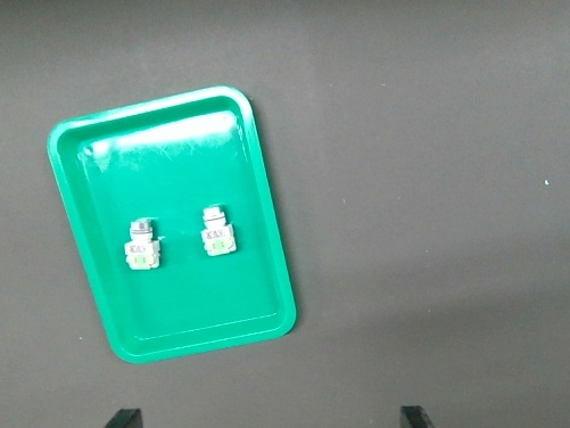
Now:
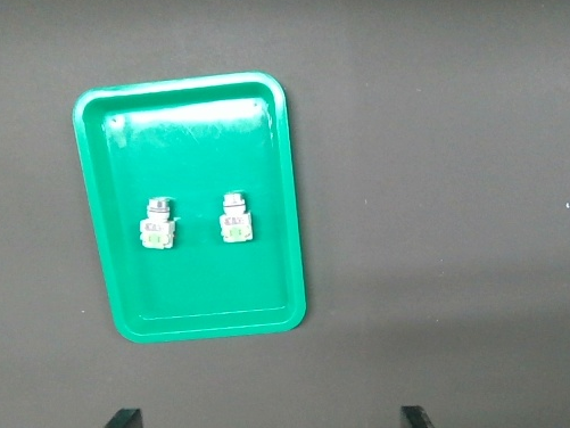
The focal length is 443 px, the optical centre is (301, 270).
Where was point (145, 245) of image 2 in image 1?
[131, 267]
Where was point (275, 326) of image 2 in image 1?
[268, 333]
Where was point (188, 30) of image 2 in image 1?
[150, 52]
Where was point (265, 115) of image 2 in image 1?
[235, 127]
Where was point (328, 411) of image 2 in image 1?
[331, 412]
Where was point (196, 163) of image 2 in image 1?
[173, 181]
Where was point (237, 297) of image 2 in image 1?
[228, 309]
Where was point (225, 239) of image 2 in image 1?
[209, 253]
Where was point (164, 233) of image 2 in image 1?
[149, 254]
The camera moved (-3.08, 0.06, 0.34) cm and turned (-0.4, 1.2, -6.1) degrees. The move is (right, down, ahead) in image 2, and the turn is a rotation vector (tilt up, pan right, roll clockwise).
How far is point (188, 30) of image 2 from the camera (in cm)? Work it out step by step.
Match in image 1: (150, 52)
Lens distortion: small
Corrected for the turn = (150, 52) rotated by (0.4, -1.2, 6.1) degrees = (164, 31)
Parallax in x = 164 - 188 = -24 px
Pixels from centre = 164 - 301 = -137 px
Depth = (focal length * move right - pixels from centre * move ahead) / parallax = (443 * (-3.08) - (-137) * 0.34) / (-24) = (-1364.44 - (-46.58)) / (-24) = -1317.86 / (-24) = 54.9 cm
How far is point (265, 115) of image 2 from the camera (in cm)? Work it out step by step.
Match in image 1: (235, 127)
Lens distortion: small
Corrected for the turn = (235, 127) rotated by (0.4, -1.2, 6.1) degrees = (241, 116)
Parallax in x = 241 - 265 = -24 px
Pixels from centre = 241 - 301 = -60 px
Depth = (focal length * move right - pixels from centre * move ahead) / parallax = (443 * (-3.08) - (-60) * 0.34) / (-24) = (-1364.44 - (-20.4)) / (-24) = -1344.04 / (-24) = 56.0 cm
